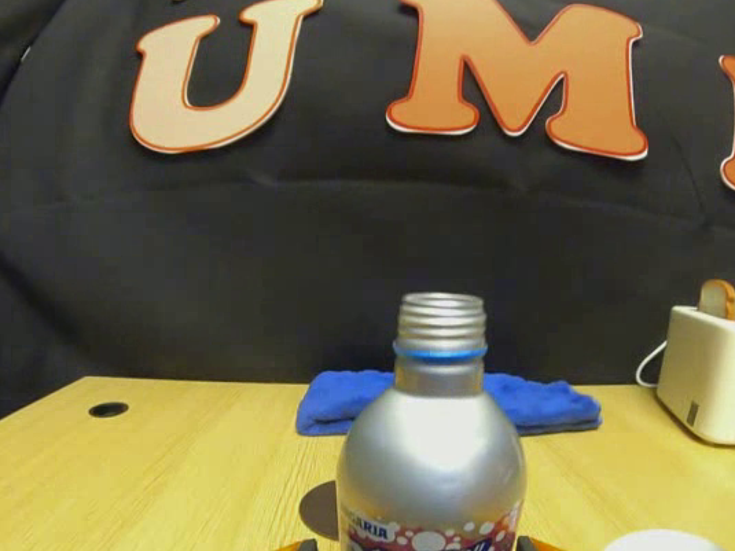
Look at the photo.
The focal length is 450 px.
Question: For this image, determine the depth of point (368,187). Tell me briefly.
Answer: It's 0.555 m away.

Question: how far away is point (581,215) from the camera in this shot
Tell me briefly.
Answer: 0.554 m.

Question: i need the depth for point (111,326)
Tell me briefly.
Answer: Its depth is about 0.604 m.

Question: Checking: how far is point (111,326) from point (368,187)? Tell me briefly.
Answer: I'd say 0.450 m.

Question: Distance between point (280,364) and point (107,290) please
Tell me briefly.
Answer: That's roughly 0.305 m.

Question: is the camera less than 0.69 m away from point (351,107)
Write 1 for yes and 0 for no.
Answer: 1

